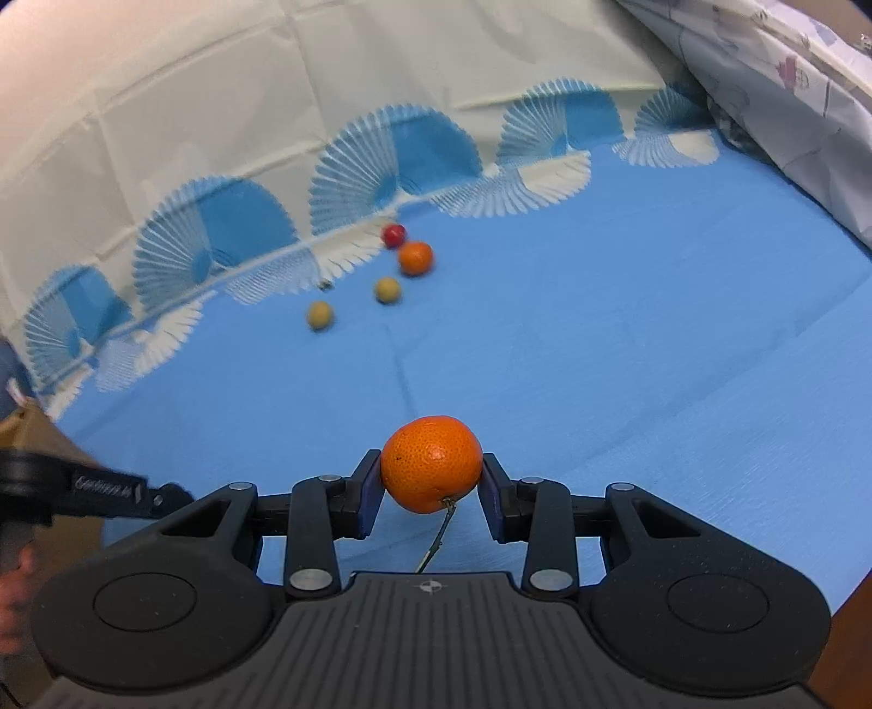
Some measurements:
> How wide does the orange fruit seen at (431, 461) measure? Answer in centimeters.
Just about 3.3cm.
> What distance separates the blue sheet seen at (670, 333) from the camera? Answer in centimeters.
It's 28.5cm away.
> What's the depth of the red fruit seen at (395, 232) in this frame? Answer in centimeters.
47.8cm.
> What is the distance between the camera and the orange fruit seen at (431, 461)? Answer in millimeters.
The orange fruit seen at (431, 461) sits about 120mm away.
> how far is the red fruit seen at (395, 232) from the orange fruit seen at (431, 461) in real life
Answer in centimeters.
Just about 40.8cm.
